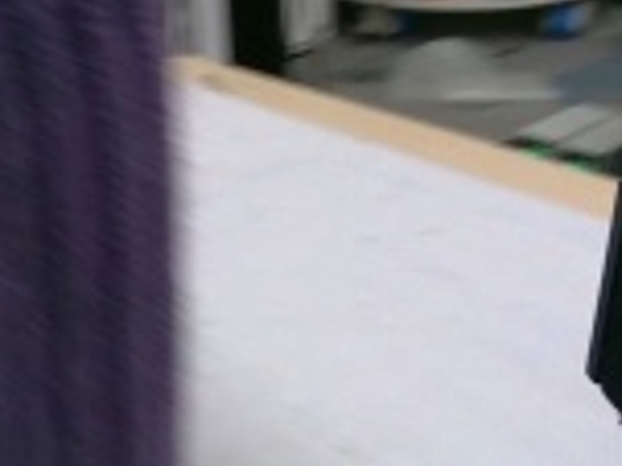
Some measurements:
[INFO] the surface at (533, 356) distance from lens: 0.4 m
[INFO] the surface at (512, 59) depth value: 2.7 m
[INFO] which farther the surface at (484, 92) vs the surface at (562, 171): the surface at (484, 92)
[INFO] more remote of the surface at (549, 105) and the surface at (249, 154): the surface at (549, 105)
